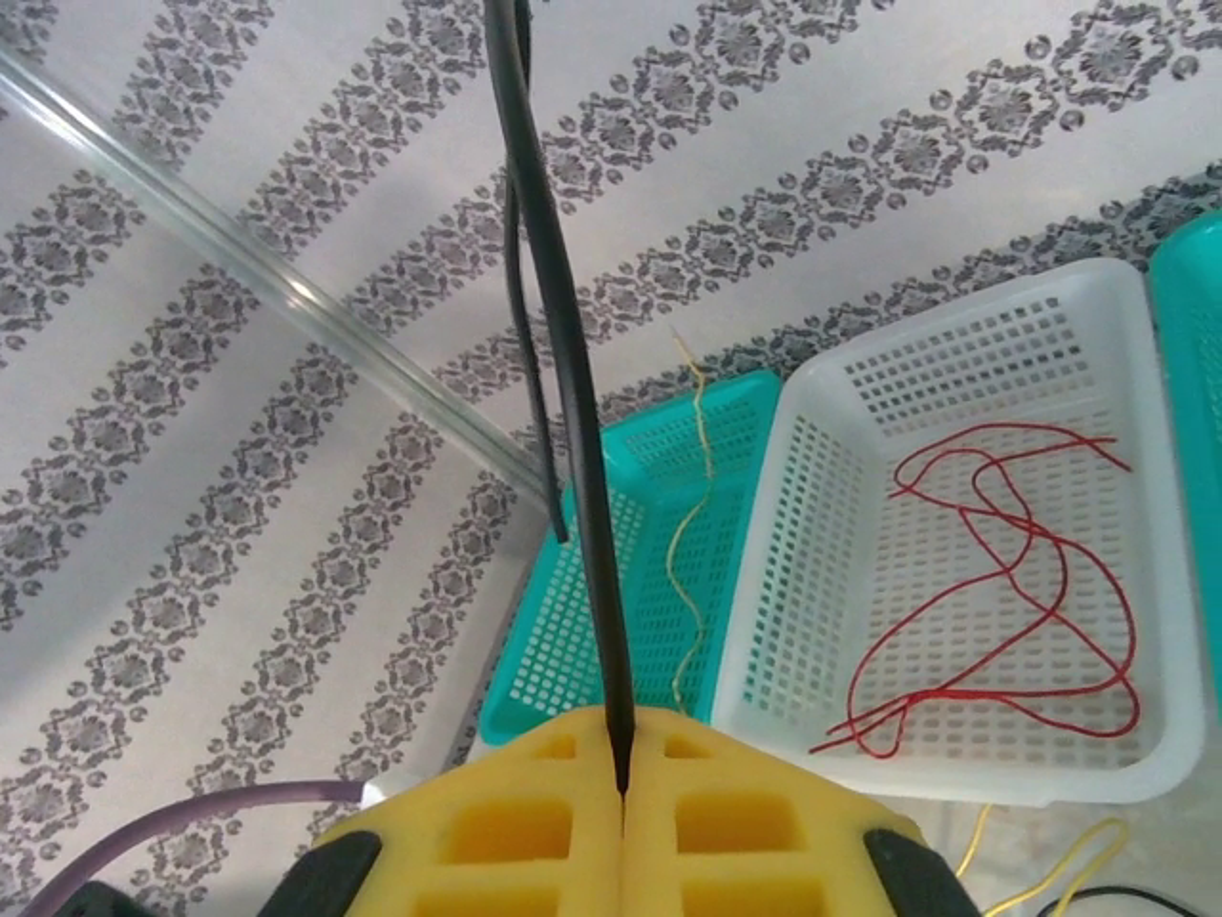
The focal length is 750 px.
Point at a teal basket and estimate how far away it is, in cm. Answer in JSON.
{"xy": [545, 677], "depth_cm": 70.8}
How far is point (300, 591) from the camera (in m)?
0.816
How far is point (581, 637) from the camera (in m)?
0.746
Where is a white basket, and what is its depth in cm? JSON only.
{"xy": [1054, 348], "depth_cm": 53.4}
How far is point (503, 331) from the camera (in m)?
0.830
